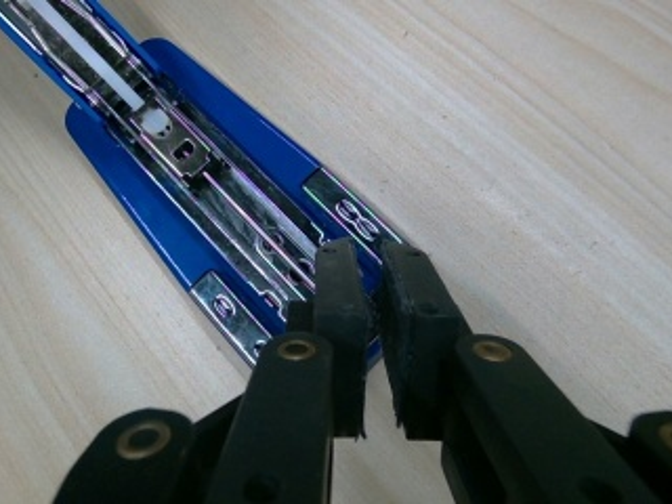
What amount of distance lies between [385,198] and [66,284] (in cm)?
11.0

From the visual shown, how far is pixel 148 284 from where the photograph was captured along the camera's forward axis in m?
0.15

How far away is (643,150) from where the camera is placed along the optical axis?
0.14 metres

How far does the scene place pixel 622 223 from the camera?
0.14m

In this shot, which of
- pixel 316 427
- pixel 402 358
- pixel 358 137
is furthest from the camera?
pixel 358 137

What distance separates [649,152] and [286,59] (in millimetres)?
123

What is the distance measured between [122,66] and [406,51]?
9.3cm

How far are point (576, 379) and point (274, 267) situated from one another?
0.09 m

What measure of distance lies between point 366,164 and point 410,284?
0.08 m

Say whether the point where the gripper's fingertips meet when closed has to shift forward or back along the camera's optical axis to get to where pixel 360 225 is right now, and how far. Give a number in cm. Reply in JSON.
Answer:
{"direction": "forward", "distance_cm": 1.8}

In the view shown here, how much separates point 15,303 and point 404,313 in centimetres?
14.1

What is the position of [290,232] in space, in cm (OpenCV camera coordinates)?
(-1.3, -0.6, 12.9)

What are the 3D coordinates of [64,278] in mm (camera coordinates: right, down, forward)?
(-92, 9, 152)

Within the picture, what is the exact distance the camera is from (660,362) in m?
0.13

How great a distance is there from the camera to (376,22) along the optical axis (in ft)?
0.54

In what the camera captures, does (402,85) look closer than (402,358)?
No

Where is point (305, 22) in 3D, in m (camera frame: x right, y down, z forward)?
(-0.011, -0.085, 0.168)

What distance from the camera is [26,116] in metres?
0.17

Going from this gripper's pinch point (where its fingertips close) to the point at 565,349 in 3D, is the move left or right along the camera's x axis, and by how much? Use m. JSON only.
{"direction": "right", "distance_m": 0.058}

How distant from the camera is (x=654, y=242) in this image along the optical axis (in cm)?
13.5

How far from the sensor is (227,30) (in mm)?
171

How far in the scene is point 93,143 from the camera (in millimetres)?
153

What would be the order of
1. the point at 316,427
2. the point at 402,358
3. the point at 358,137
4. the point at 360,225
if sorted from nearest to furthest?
the point at 316,427, the point at 402,358, the point at 360,225, the point at 358,137

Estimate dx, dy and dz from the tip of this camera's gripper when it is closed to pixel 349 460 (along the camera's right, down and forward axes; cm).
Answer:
(-0.3, 5.2, 1.5)

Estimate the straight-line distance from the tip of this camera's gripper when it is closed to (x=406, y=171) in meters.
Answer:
0.05

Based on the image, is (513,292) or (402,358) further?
(513,292)

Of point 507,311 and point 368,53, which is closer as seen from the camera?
point 507,311
